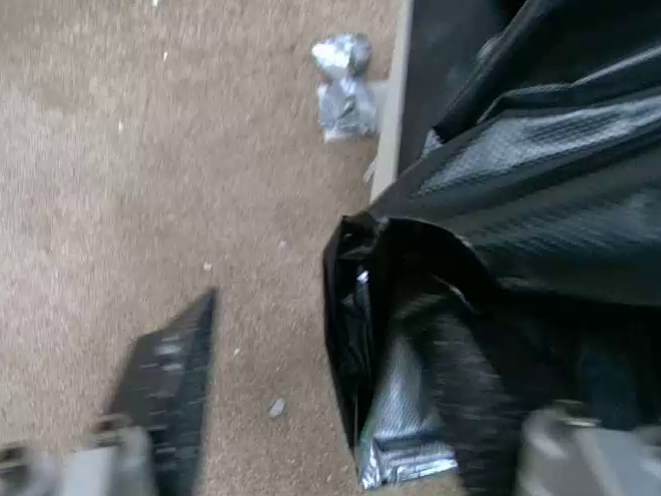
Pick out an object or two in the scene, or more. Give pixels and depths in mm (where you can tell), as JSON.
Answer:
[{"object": "silvery scrap", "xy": [343, 86], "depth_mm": 517}, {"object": "bag", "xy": [558, 219]}]

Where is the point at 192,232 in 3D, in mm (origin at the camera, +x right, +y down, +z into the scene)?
(-126, -10, 435)

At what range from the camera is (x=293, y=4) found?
0.556 metres

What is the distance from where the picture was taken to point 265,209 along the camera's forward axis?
453 mm

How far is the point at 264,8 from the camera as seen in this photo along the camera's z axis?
21.63 inches

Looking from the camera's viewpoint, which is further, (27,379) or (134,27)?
(134,27)

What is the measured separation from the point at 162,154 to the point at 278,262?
5.60 inches

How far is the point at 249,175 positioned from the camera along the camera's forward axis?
0.466 metres

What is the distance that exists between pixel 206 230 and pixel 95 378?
13.5cm

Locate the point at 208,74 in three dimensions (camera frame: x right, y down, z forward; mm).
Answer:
(-128, -136, 506)

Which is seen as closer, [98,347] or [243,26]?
[98,347]

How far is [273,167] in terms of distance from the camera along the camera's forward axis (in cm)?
47.2

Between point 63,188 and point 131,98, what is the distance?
99mm

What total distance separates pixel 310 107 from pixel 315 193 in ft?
0.260

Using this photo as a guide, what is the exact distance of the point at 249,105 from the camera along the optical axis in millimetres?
497

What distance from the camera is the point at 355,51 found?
0.537 m

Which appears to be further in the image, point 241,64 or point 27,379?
point 241,64

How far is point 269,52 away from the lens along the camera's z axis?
1.728 feet
